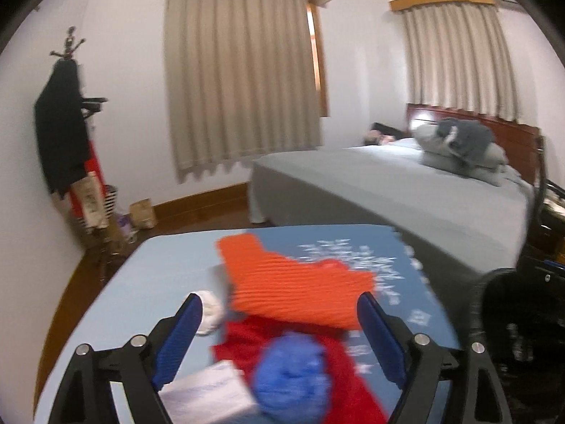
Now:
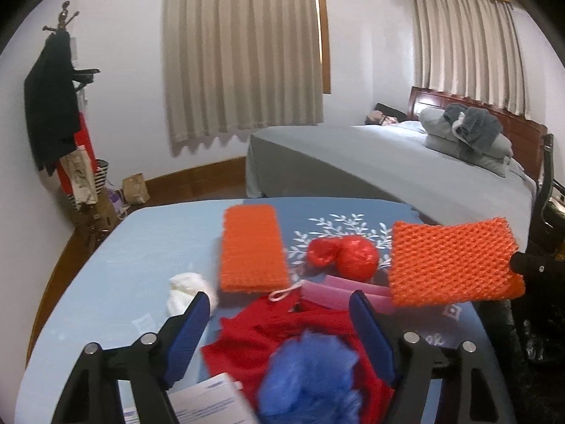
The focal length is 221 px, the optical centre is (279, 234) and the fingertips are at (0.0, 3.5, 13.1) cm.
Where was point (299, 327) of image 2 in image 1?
[285, 328]
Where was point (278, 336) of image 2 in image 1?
[269, 335]
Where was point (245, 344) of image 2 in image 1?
[244, 341]
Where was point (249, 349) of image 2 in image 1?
[247, 345]
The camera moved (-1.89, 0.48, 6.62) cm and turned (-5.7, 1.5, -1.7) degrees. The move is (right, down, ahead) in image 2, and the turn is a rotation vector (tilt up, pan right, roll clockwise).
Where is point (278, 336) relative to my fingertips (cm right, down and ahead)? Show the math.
Match in image 1: (269, 335)
Lens distortion: too large to triangulate
Estimated depth ~ 15.7 cm
Right of the camera ~ 0.0 cm
Down from the camera ~ 7.9 cm
Offset = (right, down, depth) - fingertips = (0.0, 7.9, 15.7) - (0.0, 3.5, 13.1) = (0.0, 4.4, 2.6) cm
Between the fingers? no
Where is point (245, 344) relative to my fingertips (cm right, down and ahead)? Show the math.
Match in image 1: (244, 341)
Lens distortion: too large to triangulate
Estimated depth ~ 15.5 cm
Right of the camera ~ -2.6 cm
Down from the camera ~ 8.6 cm
Offset = (right, down, depth) - fingertips = (-2.6, 8.6, 15.5) - (0.0, 3.5, 13.1) = (-2.6, 5.1, 2.4) cm
Between the fingers? no
